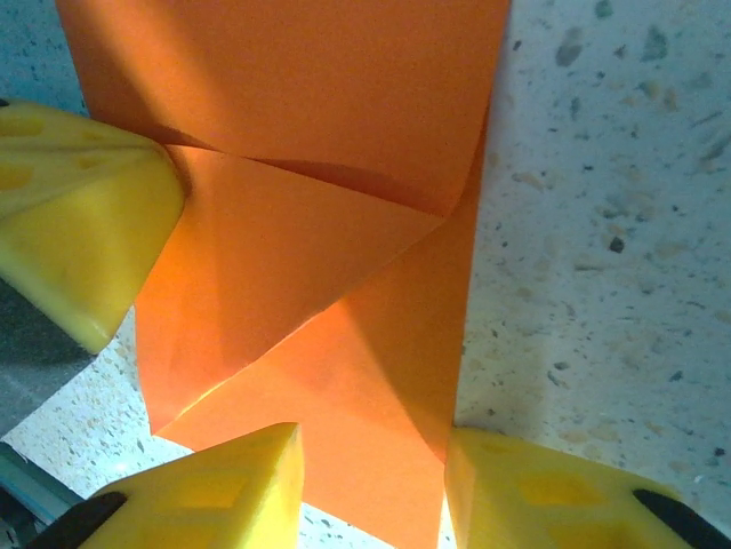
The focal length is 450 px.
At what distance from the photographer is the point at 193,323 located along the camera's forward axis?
0.116 m

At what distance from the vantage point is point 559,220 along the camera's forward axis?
0.220 ft

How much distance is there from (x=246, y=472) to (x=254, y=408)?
5.0 cm

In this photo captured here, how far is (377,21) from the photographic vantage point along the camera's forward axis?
0.070 metres

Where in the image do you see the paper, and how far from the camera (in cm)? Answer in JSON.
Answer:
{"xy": [343, 137], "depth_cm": 7.9}

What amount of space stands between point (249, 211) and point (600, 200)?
6.6 cm

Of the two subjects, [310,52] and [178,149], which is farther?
[178,149]

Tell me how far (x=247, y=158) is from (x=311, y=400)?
57mm

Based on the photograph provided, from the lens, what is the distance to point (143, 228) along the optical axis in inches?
3.58

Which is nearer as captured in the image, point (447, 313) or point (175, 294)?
point (447, 313)

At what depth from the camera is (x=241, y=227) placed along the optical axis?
0.317 ft

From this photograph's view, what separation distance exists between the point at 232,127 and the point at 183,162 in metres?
0.017

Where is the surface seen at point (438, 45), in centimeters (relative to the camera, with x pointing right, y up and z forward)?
(1.1, 3.5, 6.7)

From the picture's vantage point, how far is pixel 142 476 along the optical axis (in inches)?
2.71

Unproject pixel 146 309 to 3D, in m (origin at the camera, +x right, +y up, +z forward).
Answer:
(-0.062, -0.008, 0.124)

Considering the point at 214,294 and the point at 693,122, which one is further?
the point at 214,294

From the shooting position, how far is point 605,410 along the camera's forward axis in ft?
0.241

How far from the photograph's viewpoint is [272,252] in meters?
0.095
